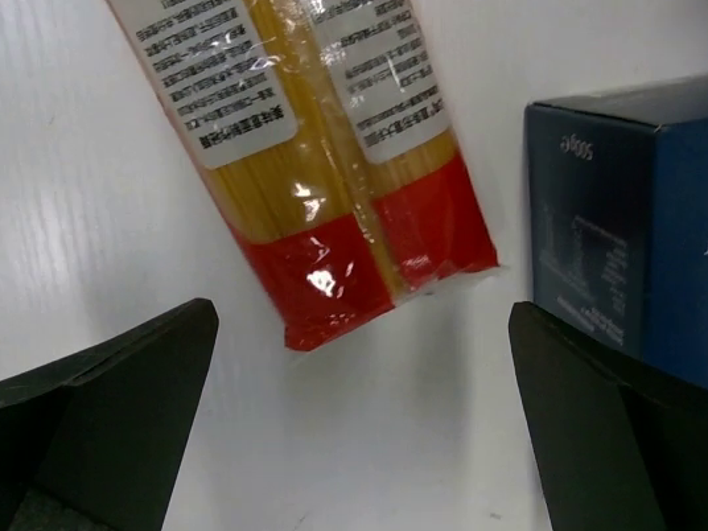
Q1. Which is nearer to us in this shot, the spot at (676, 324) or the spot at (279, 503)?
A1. the spot at (676, 324)

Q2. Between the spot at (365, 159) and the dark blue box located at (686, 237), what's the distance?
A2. 0.091 metres

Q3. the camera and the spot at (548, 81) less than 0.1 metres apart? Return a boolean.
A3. false

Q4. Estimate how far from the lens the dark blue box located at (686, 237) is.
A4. 0.128 metres

